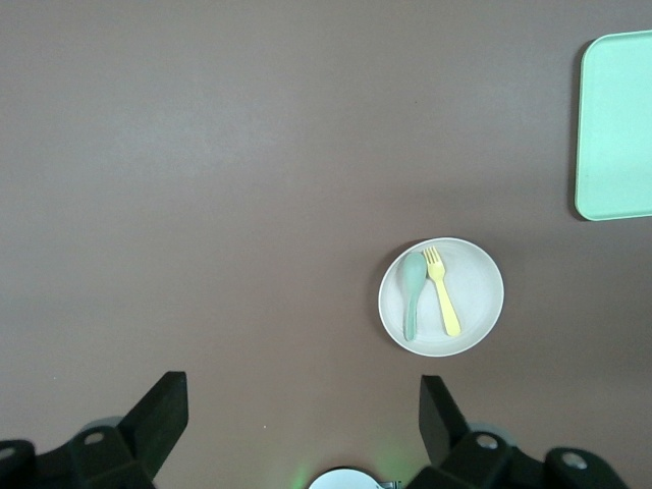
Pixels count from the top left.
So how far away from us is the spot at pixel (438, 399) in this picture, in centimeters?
Roughly 12.9 cm from the viewpoint.
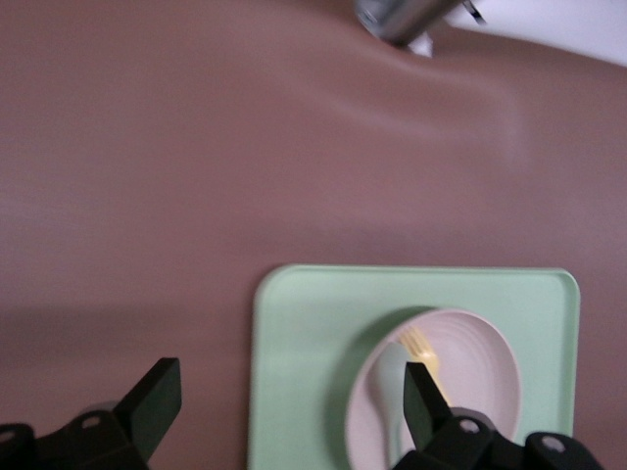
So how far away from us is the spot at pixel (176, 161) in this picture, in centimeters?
Roughly 29.6 cm from the viewpoint.
